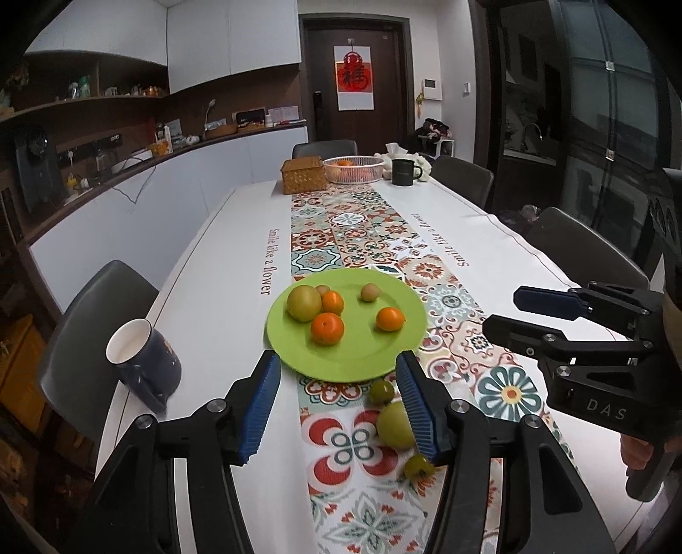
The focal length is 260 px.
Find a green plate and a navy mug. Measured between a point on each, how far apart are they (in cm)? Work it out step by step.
Green plate: at (365, 353), depth ≈ 31.6 cm
Navy mug: at (148, 364), depth ≈ 23.5 cm
Gap in the image plane ≈ 25.3 cm
Depth gap = 31.6 − 23.5 = 8.1 cm
Straight-line distance = √(gap in the image plane² + depth gap²) = √(25.3² + 8.1²) = 26.6 cm
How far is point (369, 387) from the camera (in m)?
0.282
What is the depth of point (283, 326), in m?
0.347
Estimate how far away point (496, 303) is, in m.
0.373
